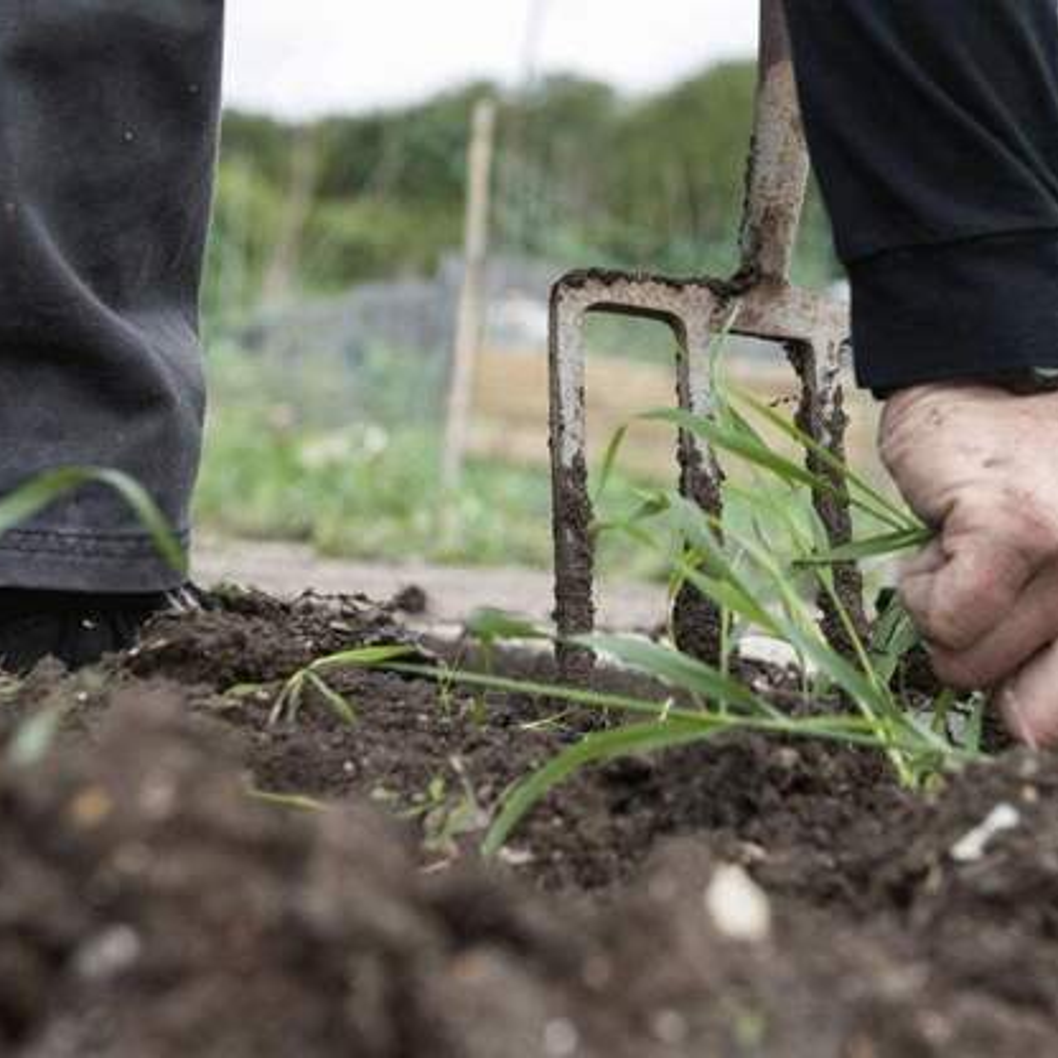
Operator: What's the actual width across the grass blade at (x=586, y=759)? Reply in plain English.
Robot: 0.9cm, roughly.
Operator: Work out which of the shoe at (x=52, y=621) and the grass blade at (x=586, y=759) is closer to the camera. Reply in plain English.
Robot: Pretty sure it's the grass blade.
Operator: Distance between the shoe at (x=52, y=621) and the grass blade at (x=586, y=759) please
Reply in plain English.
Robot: 42.0cm or so.
